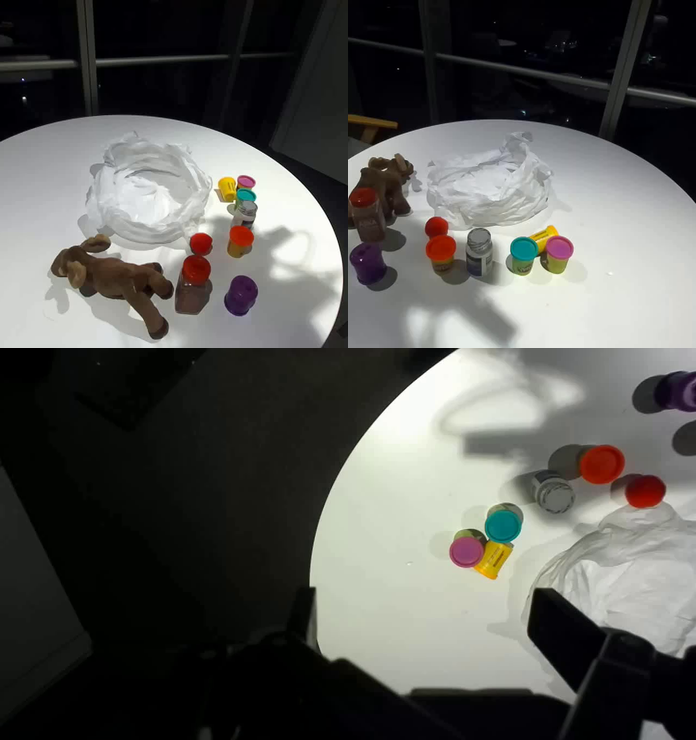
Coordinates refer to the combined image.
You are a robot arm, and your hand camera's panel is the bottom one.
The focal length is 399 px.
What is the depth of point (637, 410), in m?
0.537
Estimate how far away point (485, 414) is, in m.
0.584
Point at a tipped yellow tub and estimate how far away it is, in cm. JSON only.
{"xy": [493, 561], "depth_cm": 62.2}
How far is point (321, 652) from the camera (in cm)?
83.7
